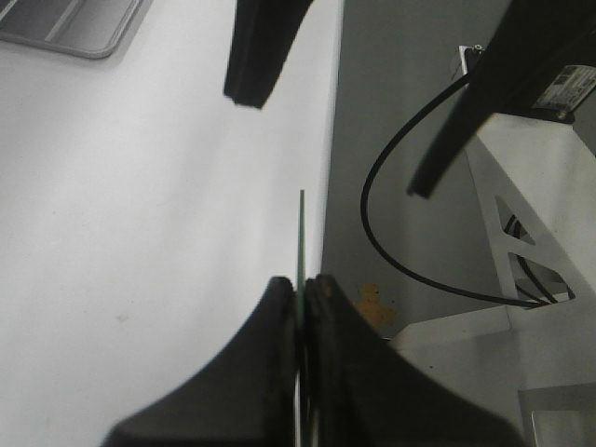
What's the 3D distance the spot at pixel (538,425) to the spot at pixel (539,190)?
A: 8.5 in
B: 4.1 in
A
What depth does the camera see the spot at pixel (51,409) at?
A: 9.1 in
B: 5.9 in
A
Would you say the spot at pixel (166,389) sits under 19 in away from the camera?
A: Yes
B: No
A
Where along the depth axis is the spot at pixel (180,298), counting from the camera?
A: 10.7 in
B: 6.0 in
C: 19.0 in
A
